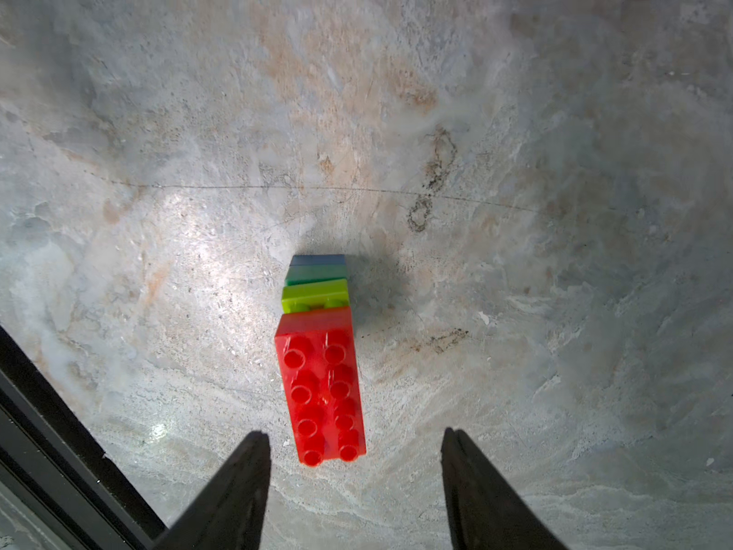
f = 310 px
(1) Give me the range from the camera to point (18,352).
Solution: 7.1 in
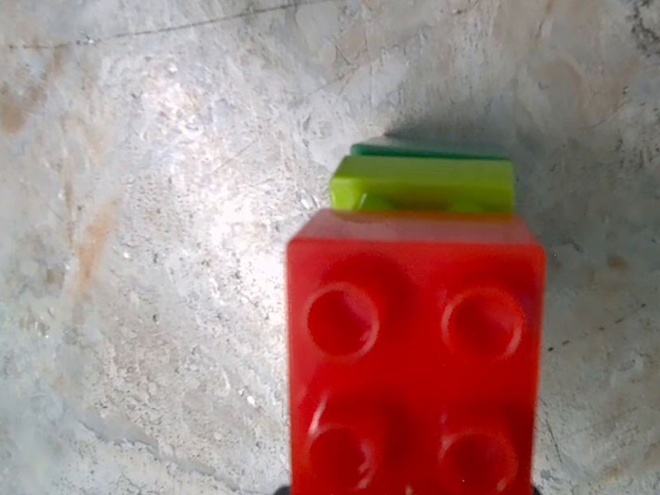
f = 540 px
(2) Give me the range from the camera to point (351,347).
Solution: 2.8 in
